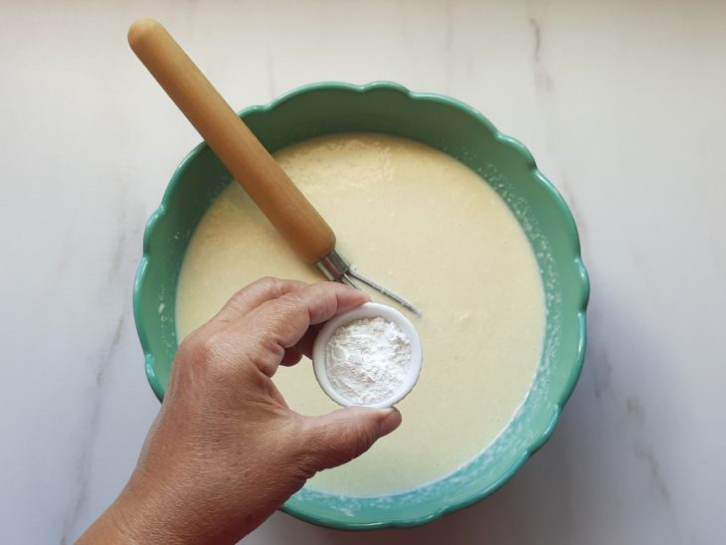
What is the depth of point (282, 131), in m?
0.38
